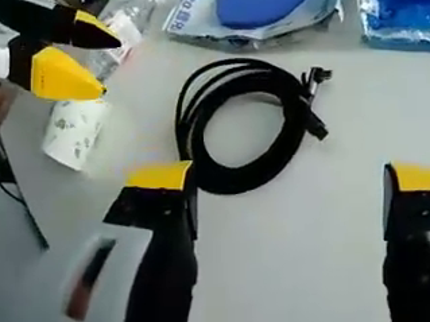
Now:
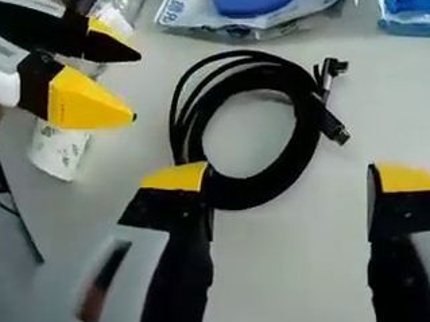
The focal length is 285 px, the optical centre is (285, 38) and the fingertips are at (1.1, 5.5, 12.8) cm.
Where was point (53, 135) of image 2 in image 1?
[66, 127]
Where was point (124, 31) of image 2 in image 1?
[134, 36]
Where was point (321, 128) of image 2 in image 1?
[306, 126]
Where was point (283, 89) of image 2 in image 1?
[275, 92]
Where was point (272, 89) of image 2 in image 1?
[266, 92]
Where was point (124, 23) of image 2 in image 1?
[134, 30]
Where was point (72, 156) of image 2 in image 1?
[83, 148]
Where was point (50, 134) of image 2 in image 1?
[64, 126]
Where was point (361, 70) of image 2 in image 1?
[346, 78]
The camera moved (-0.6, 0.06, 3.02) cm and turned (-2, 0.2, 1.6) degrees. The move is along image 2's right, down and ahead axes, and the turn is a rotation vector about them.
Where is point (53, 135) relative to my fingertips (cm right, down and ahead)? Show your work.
Same point in image 1: (66, 127)
Lens distortion: too large to triangulate
Depth by eye: about 17.2 cm
Right of the camera: about -19.9 cm
Down from the camera: about 8.3 cm
Offset = (right, down, depth) - fingertips = (-19.9, 8.3, 17.2) - (1.1, 5.5, 12.8) = (-21.0, 2.8, 4.4) cm
Is that point where the fingertips would close? no
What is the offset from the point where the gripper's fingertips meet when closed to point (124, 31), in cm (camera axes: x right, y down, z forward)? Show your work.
Same point in image 1: (134, 36)
Lens distortion: too large to triangulate
Depth by eye: about 29.4 cm
Right of the camera: about -18.7 cm
Down from the camera: about -0.8 cm
Offset = (right, down, depth) - fingertips = (-18.7, -0.8, 29.4) - (1.1, 5.5, 12.8) = (-19.8, -6.3, 16.6) cm
Is that point where the fingertips would close? no
